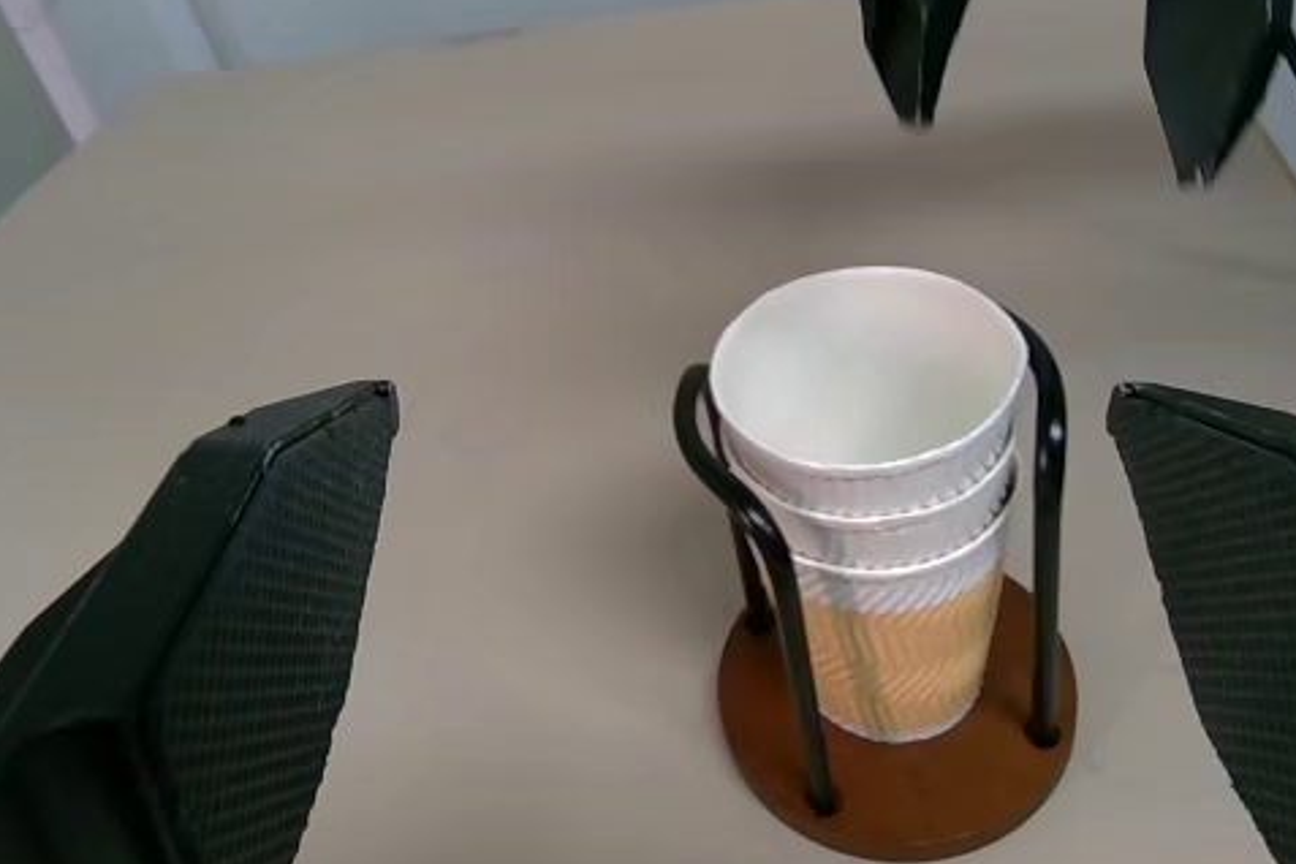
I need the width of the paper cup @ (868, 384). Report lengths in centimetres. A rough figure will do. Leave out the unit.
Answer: 7
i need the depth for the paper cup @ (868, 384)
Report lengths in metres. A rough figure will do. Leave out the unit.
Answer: 0.28
